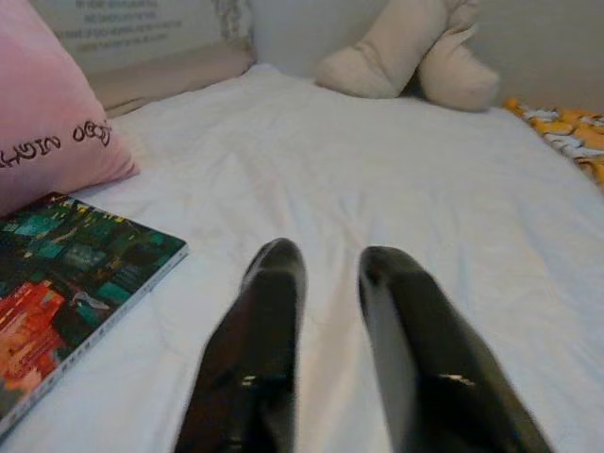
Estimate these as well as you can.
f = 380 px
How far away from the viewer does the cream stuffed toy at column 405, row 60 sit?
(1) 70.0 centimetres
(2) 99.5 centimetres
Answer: (2) 99.5 centimetres
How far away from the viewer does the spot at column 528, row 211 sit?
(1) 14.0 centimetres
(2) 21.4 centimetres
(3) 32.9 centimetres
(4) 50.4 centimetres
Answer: (4) 50.4 centimetres
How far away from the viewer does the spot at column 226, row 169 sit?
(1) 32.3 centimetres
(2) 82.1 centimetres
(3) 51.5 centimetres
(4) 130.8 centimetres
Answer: (3) 51.5 centimetres
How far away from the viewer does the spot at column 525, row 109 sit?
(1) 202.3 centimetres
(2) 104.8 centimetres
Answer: (2) 104.8 centimetres
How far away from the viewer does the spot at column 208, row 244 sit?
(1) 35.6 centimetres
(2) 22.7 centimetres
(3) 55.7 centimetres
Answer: (1) 35.6 centimetres
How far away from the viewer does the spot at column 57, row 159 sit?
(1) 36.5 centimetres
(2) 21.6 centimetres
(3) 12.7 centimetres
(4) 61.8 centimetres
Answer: (1) 36.5 centimetres
